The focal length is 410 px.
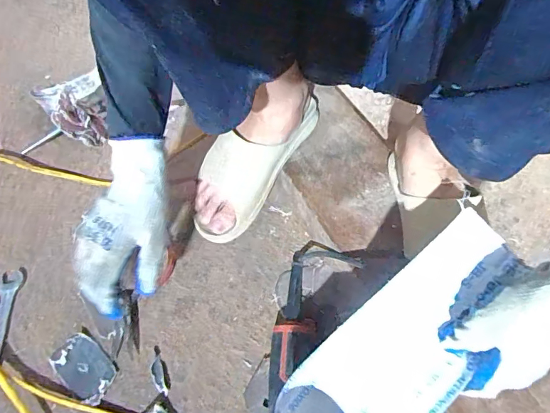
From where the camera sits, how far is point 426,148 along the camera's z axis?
16.31 inches

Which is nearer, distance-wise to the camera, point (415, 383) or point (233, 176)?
point (415, 383)

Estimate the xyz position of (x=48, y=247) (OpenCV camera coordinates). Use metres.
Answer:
(-0.281, 0.050, 0.507)

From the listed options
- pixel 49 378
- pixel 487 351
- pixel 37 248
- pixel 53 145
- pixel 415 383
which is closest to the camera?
pixel 487 351

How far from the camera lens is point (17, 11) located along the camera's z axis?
0.74 m

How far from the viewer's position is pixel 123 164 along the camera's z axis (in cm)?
40.4

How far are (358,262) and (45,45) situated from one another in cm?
64.2

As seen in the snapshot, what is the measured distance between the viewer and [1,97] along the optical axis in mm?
629

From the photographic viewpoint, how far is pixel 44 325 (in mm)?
461

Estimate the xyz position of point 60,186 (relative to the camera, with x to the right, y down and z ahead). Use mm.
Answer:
(-292, -27, 555)

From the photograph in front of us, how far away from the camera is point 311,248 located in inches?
20.69

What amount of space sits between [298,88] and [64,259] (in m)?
0.35

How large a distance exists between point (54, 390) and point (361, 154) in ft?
1.46

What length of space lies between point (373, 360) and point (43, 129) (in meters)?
0.56

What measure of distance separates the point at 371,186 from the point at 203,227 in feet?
0.70

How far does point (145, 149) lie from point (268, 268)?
21.1 centimetres

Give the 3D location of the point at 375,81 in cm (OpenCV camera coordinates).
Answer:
(11.2, -14.0, 45.5)

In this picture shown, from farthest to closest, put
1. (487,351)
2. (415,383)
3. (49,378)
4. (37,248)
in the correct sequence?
(37,248)
(49,378)
(415,383)
(487,351)

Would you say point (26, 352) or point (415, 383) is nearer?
point (415, 383)

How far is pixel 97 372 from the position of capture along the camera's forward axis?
1.431ft

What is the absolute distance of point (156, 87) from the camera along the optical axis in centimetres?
38.9

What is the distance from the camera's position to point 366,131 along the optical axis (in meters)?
0.56

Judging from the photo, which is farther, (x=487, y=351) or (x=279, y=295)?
(x=279, y=295)
